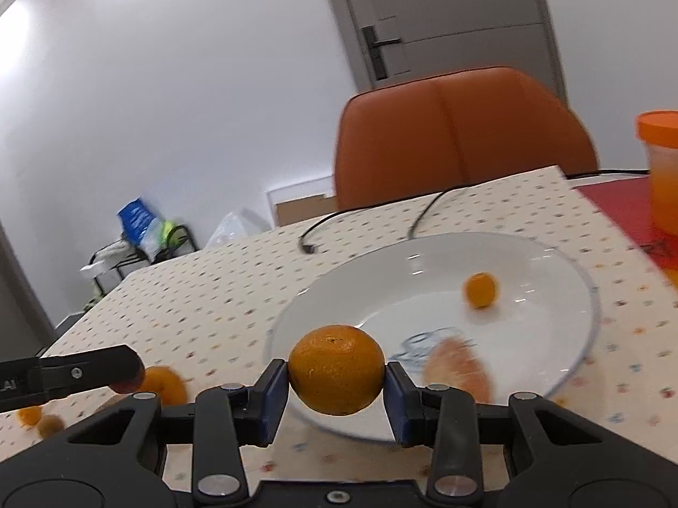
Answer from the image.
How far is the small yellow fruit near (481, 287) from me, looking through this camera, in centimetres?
27.1 centimetres.

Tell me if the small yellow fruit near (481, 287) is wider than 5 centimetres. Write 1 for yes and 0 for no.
0

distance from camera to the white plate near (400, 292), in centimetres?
31.8 centimetres.

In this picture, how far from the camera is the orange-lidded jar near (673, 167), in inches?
10.2 inches.

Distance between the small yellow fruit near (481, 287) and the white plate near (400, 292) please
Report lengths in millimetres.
70 millimetres.

